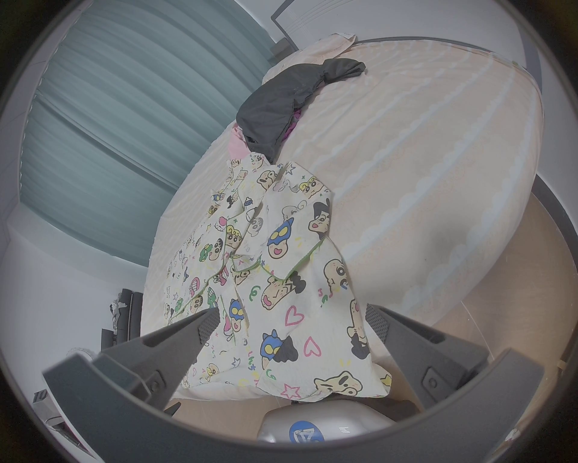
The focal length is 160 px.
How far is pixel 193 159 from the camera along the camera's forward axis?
4.364 ft

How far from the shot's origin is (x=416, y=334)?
0.142 ft

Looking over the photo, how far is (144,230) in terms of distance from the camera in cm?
153.5

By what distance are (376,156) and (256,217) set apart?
0.220m

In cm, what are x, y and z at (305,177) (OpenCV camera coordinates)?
(2.8, -8.9, 24.7)

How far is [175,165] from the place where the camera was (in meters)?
1.289

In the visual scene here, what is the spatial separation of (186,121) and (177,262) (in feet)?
4.482

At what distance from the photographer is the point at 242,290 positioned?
217 millimetres

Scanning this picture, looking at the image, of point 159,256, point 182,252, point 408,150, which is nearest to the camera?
point 408,150

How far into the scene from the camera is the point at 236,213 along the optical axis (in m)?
0.315

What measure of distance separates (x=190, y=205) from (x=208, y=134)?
1029 millimetres

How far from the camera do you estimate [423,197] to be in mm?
135

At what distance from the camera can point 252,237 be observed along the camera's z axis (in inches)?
10.65

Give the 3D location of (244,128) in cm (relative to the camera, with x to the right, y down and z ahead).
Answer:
(-11.7, -27.7, 36.7)

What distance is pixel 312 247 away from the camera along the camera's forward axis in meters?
0.172

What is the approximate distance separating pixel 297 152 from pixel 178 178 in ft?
5.408

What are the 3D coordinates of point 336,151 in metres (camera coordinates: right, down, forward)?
(0.081, -0.133, 0.238)

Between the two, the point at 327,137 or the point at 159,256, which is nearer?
the point at 327,137

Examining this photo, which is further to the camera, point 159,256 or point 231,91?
point 231,91

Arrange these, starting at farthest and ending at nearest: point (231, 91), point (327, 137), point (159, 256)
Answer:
point (231, 91) → point (159, 256) → point (327, 137)

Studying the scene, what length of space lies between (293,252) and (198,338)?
134mm

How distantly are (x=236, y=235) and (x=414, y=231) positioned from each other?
0.275 m

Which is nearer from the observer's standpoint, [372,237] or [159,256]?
[372,237]
